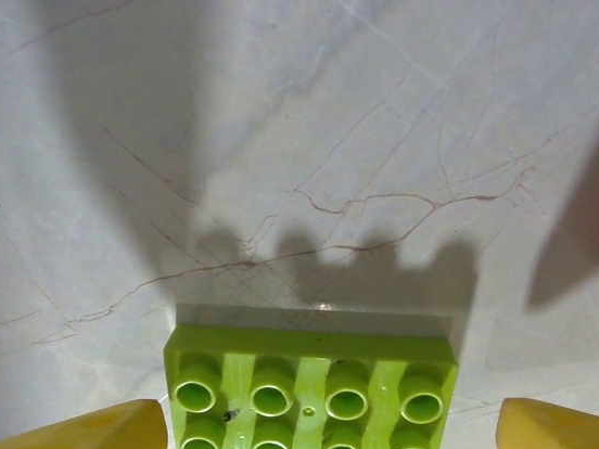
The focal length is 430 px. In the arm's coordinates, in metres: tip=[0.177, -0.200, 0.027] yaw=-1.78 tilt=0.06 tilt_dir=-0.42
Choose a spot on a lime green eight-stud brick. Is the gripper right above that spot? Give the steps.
Lime green eight-stud brick: at (311, 396)
Where the gripper would land: (330, 421)
Error right in the picture ≈ -0.004 m
Error up in the picture ≈ 0.004 m
Picture right, in the arm's axes = (cos(yaw), sin(yaw)) = (cos(-1.78), sin(-1.78)) = (-0.208, -0.978)
Picture up, in the arm's axes = (-sin(yaw), cos(yaw)) = (0.978, -0.208)
Move = error right * picture right + error up * picture up = -0.004 * (-0.208, -0.978) + 0.004 * (0.978, -0.208) = (0.005, 0.003) m
Goal = tip + move = (0.177, -0.200) + (0.005, 0.003) = (0.182, -0.197) m
Length of the move = sqrt(0.005^2 + 0.003^2) = 0.006 m
Lined up (within 0.02 m)? 0.006 < 0.02, so yes
